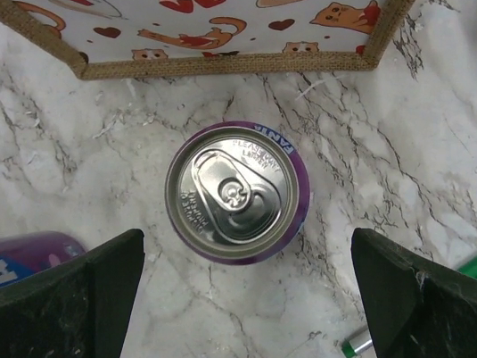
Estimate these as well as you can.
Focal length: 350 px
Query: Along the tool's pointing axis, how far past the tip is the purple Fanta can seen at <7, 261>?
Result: 0.009 m along the approach axis.
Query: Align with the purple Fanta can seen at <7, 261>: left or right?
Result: Pretty sure it's left.
